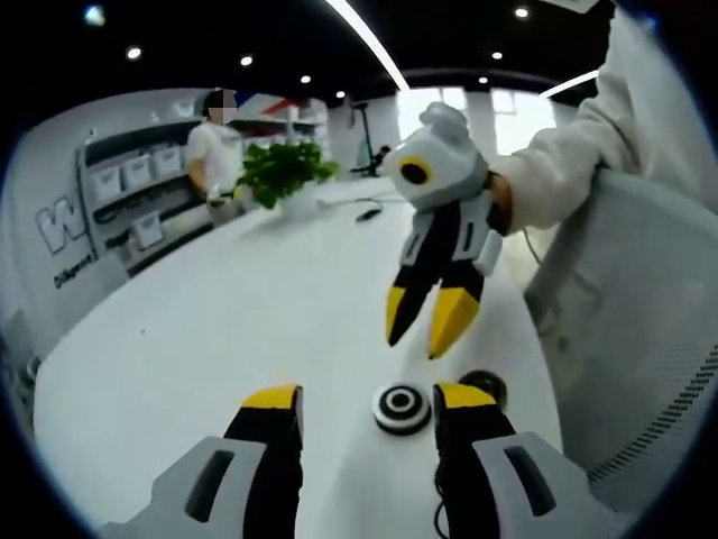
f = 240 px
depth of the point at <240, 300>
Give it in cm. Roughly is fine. roughly 35cm
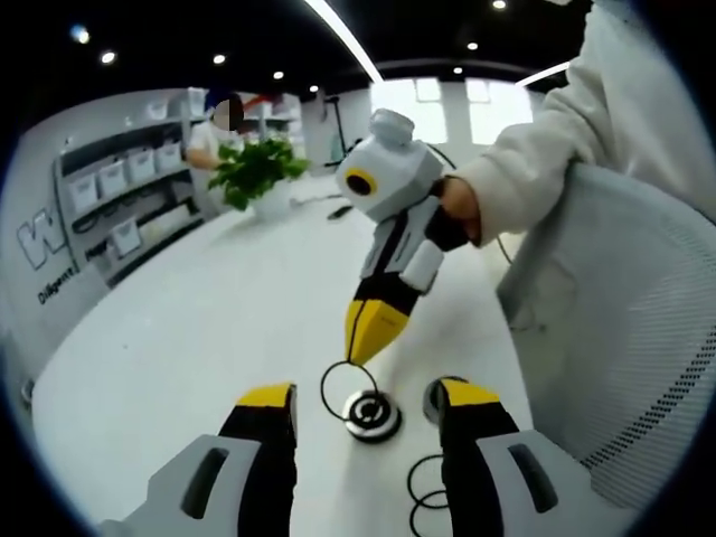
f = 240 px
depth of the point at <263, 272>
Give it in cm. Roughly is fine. roughly 42cm
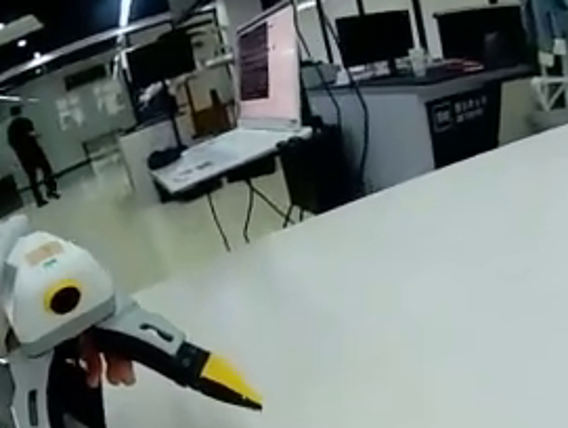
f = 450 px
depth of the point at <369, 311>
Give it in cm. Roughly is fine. roughly 43cm
